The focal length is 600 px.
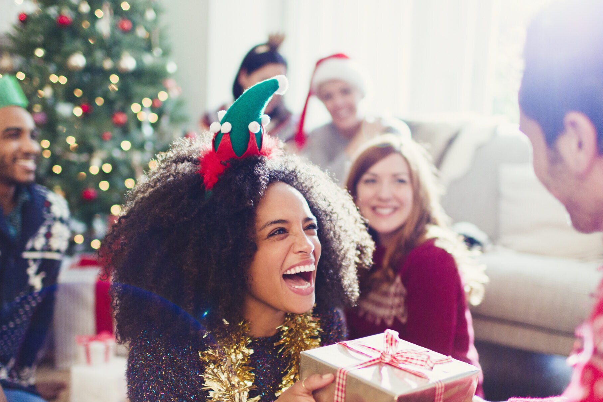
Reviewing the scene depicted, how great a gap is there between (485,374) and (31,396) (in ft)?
6.58

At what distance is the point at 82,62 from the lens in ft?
11.0

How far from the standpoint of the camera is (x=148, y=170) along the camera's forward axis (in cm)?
157

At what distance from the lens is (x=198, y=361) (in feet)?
4.30

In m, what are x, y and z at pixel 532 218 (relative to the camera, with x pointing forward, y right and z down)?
(3.11, 1.17, 0.09)

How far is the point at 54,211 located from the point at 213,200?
4.64ft

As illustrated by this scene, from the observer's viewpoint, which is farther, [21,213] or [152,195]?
[21,213]

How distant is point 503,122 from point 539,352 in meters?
1.33

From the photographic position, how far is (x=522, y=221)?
3.14 metres

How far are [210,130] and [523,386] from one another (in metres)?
2.08

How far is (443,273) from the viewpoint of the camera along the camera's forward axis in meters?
1.86

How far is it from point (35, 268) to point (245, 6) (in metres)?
3.13

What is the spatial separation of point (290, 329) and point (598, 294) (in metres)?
0.83

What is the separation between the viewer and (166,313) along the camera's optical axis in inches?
52.5

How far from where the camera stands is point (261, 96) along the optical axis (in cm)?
130

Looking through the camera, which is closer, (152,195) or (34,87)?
(152,195)

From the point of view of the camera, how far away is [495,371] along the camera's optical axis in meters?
2.90

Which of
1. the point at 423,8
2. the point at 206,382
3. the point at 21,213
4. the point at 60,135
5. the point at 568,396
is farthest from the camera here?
the point at 423,8

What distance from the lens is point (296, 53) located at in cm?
492

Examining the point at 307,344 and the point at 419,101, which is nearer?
the point at 307,344

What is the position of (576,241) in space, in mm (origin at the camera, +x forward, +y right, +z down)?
(2953, 1328, 196)

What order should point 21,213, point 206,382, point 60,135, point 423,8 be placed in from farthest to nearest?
point 423,8 → point 60,135 → point 21,213 → point 206,382

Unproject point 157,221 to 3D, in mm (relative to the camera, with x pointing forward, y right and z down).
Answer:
(1370, -330, 46)
